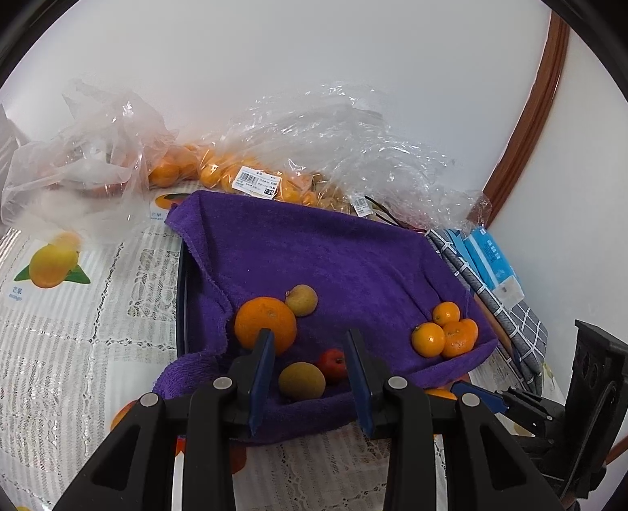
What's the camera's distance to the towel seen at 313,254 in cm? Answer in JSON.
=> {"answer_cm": 27.2}
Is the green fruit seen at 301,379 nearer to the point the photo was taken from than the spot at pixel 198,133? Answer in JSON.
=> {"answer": true}
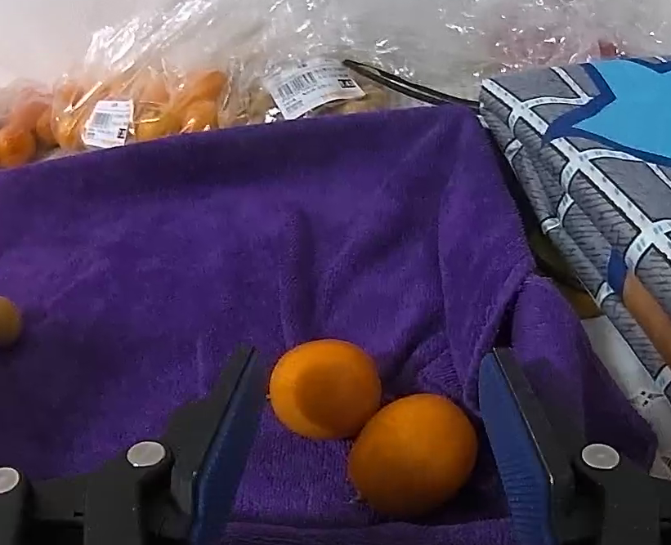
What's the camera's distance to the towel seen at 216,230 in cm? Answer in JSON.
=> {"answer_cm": 25.2}
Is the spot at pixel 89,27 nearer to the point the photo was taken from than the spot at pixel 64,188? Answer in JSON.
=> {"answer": false}
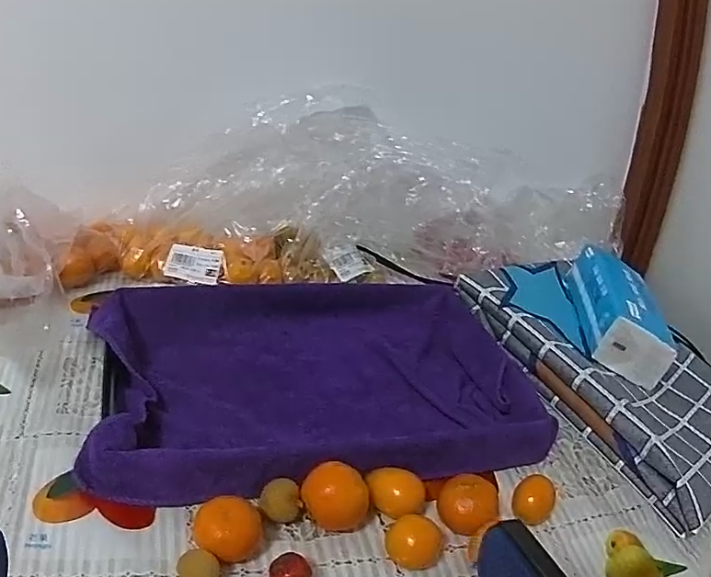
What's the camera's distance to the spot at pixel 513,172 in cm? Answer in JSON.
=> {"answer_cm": 74.5}
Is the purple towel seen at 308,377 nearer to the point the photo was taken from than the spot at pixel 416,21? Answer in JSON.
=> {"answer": true}
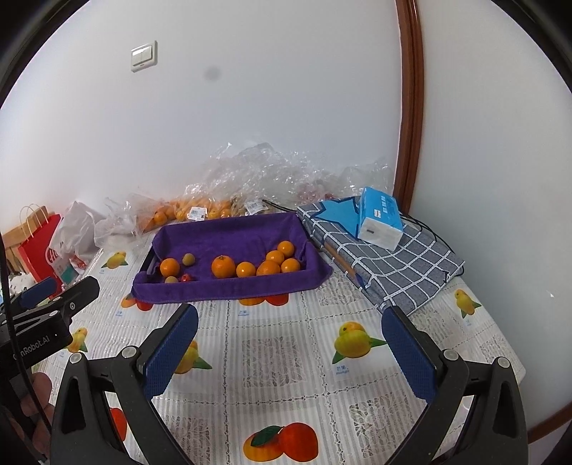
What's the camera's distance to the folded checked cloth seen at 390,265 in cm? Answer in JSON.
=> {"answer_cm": 38.5}
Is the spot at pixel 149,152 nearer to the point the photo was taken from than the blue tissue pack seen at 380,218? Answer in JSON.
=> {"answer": false}
